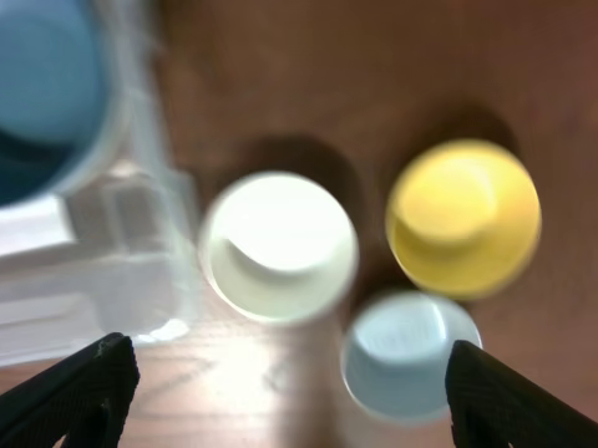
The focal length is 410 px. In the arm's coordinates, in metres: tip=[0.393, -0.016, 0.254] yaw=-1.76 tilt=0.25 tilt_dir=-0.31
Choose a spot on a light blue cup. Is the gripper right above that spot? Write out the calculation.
Light blue cup: pixel (3, 88)
Going straight down, the gripper lands at: (277, 207)
Gap right in the image ~ -0.216 m
Gap up in the image ~ 0.094 m
Image right, in the arm's axes = (cos(yaw), sin(yaw)) = (cos(-1.76), sin(-1.76)) = (-0.188, -0.982)
Image up, in the arm's axes = (-sin(yaw), cos(yaw)) = (0.982, -0.188)
Move = gap right * image right + gap up * image up = -0.216 * (-0.188, -0.982) + 0.094 * (0.982, -0.188) = (0.133, 0.194) m
Goal = tip + move = (0.393, -0.016) + (0.133, 0.194) = (0.526, 0.178) m
Length of the move = sqrt(0.133**2 + 0.194**2) = 0.235 m
Lined up (within 0.02 m)? 0.235 >= 0.02, so no
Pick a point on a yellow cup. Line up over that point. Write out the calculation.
Yellow cup: pixel (465, 207)
Going straight down, the gripper lands at: (277, 207)
Gap right in the image ~ 0.163 m
Gap up in the image ~ 0.002 m
Image right, in the arm's axes = (cos(yaw), sin(yaw)) = (cos(-1.76), sin(-1.76)) = (-0.188, -0.982)
Image up, in the arm's axes = (-sin(yaw), cos(yaw)) = (0.982, -0.188)
Move = gap right * image right + gap up * image up = 0.163 * (-0.188, -0.982) + 0.002 * (0.982, -0.188) = (-0.029, -0.160) m
Goal = tip + move = (0.393, -0.016) + (-0.029, -0.160) = (0.364, -0.176) m
Length of the move = sqrt((-0.029)**2 + (-0.160)**2) = 0.163 m
Lined up to begin with (within 0.02 m)? 0.163 >= 0.02, so no
